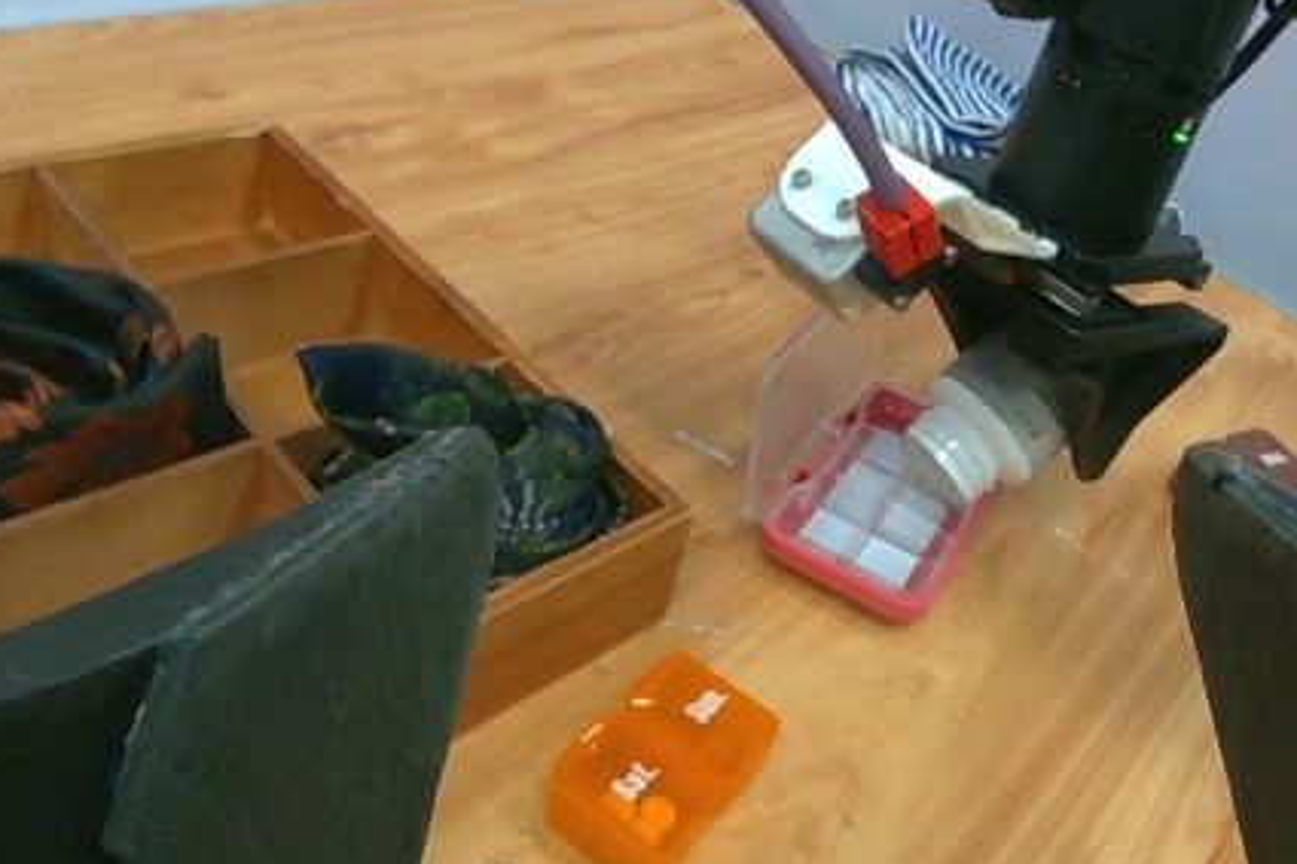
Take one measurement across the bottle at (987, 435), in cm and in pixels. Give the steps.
True size ≈ 4.8 cm
Opposite edges: (935, 383), (1030, 478)
Apparent size = sqrt((1030 - 935)^2 + (478 - 383)^2) = 134 px
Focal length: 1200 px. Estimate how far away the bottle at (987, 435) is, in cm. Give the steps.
Depth = focal length * true size / apparent size = 1200 * 4.8 / 134 = 43.0 cm
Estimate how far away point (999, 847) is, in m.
0.35
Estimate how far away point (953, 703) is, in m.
0.39
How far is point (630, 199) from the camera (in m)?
0.60
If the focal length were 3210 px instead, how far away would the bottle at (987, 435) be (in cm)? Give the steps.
Depth = focal length * true size / apparent size = 3210 * 4.8 / 134 = 115.0 cm
